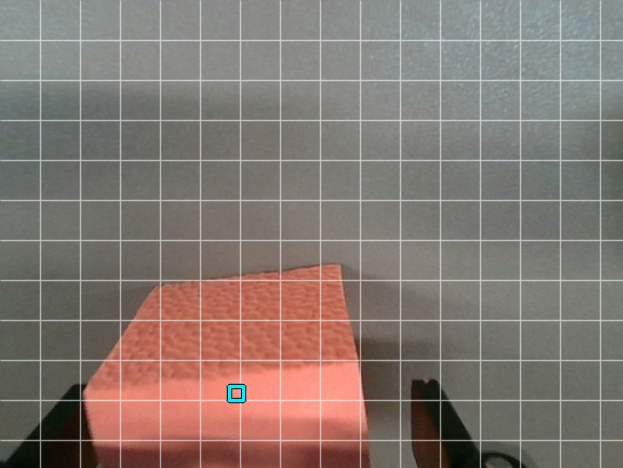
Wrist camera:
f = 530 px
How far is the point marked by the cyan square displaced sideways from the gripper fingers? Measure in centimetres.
left by 0.1
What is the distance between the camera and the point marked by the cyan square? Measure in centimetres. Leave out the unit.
10.8
